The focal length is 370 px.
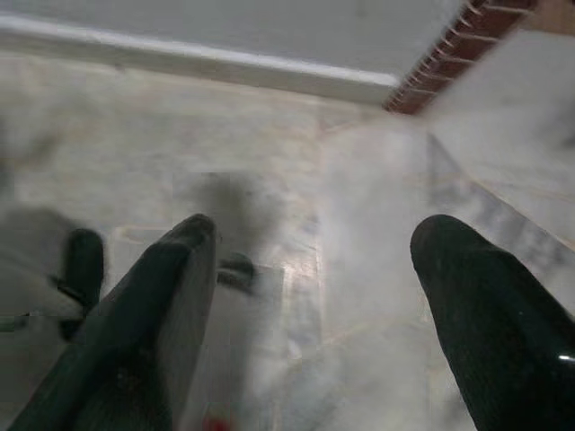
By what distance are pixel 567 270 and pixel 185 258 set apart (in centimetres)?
83.9

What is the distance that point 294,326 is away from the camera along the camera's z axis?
65.0 centimetres

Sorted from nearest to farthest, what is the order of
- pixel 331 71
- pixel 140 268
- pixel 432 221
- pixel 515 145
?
1. pixel 140 268
2. pixel 432 221
3. pixel 331 71
4. pixel 515 145

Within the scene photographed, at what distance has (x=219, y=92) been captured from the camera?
2.242 ft

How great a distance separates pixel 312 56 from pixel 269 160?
0.196m

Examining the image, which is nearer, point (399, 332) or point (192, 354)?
point (192, 354)

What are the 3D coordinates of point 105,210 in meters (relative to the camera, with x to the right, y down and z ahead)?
(-0.328, -0.005, 0.657)

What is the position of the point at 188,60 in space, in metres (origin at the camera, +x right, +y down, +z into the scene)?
(-0.171, -0.264, 0.625)

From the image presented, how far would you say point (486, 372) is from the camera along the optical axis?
0.068 m

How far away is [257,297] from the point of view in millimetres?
652

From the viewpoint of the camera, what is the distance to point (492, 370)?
0.217 feet

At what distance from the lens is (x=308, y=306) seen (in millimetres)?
654

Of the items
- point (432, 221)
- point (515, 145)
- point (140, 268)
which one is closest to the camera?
point (140, 268)

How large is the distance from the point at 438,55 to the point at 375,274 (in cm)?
37.3

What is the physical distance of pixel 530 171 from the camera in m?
0.734

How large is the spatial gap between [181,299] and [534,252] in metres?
0.800

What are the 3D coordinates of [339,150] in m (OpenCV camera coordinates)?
(0.098, -0.118, 0.685)

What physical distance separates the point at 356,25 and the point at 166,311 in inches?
20.56

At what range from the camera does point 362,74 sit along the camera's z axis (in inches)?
23.96

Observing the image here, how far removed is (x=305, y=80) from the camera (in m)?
0.639

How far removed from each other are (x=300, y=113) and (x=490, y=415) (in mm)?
660

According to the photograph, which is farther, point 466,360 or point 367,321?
point 367,321

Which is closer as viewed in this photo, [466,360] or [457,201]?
[466,360]
